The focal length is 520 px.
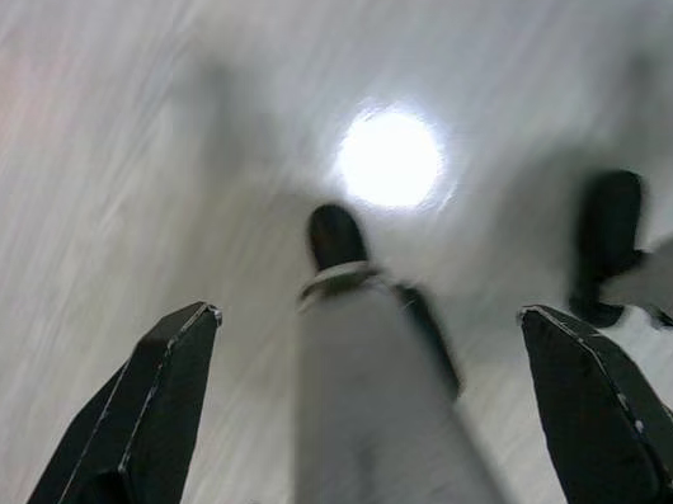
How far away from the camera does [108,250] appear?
58.8cm

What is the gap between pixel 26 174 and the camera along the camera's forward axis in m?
0.573

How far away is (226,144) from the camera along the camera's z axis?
565 mm

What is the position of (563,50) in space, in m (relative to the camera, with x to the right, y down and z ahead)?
(0.242, -0.215, 0.550)

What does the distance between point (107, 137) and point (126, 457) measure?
566mm

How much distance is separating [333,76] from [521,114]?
20.7 centimetres

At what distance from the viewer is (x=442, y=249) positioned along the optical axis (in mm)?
585

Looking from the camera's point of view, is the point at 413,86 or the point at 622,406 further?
the point at 413,86

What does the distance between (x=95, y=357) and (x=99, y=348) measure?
0.47 inches

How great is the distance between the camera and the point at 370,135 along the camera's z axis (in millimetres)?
566

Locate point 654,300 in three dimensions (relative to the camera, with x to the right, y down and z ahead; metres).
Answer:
(0.278, 0.042, 0.449)

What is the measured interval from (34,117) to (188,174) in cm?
17.6

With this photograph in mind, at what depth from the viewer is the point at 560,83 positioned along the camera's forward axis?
556 millimetres

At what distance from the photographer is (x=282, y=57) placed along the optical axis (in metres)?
0.551

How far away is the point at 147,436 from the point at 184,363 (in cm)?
1.6

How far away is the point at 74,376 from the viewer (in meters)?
0.607

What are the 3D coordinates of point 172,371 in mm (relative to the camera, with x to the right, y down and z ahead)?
(-26, 19, 82)

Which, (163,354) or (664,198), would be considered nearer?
(163,354)

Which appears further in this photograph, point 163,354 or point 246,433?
point 246,433

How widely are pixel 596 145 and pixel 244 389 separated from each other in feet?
1.579

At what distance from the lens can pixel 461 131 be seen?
22.24 inches
